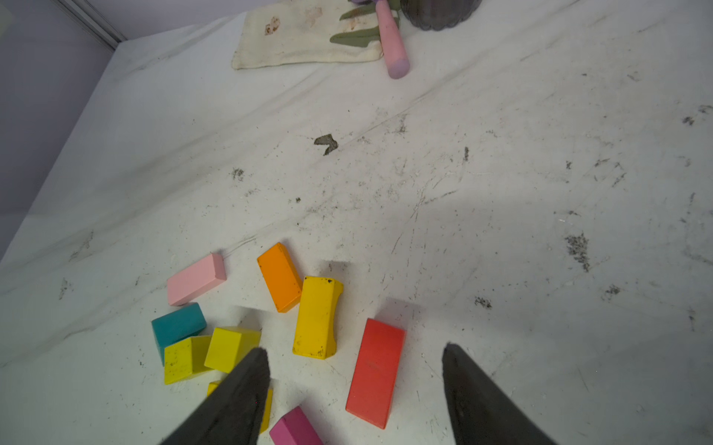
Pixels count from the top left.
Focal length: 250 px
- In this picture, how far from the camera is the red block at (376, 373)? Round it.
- 18 cm
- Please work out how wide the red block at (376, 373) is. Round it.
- 3 cm
